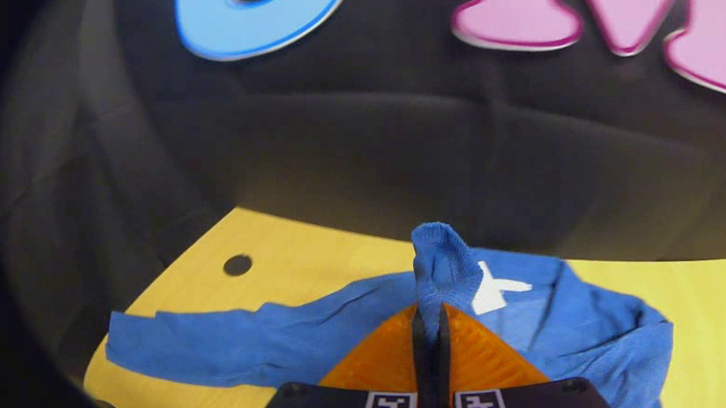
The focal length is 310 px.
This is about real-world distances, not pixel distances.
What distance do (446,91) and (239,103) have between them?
29.6 centimetres

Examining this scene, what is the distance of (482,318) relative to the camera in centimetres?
33.1

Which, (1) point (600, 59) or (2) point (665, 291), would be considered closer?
(1) point (600, 59)

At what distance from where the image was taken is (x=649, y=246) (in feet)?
0.962

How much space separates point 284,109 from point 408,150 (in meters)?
0.177

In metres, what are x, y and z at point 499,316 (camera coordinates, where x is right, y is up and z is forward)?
(0.158, -0.160, 0.328)

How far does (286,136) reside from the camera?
1.369 feet

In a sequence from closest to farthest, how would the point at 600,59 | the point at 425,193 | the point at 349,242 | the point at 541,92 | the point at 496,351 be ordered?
1. the point at 496,351
2. the point at 600,59
3. the point at 541,92
4. the point at 425,193
5. the point at 349,242

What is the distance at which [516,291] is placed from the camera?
0.352 meters

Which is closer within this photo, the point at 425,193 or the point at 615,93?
the point at 615,93

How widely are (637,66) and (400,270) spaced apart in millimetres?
416

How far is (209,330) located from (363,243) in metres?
0.296

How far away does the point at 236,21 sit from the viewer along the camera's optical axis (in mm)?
301

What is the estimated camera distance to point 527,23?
19.9 cm

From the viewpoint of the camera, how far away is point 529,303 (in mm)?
330

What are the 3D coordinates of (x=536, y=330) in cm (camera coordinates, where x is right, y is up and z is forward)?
(19.4, -17.6, 29.5)

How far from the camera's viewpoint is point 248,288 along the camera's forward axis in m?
0.436

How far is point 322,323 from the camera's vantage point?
363mm

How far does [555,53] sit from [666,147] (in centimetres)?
17.5

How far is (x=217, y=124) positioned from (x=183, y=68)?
5.13 inches

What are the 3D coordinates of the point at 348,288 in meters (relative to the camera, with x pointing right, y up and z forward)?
(-0.024, -0.130, 0.409)

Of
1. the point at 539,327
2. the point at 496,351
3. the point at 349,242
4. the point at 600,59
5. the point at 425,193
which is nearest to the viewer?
the point at 496,351

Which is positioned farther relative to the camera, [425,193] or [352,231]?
[352,231]
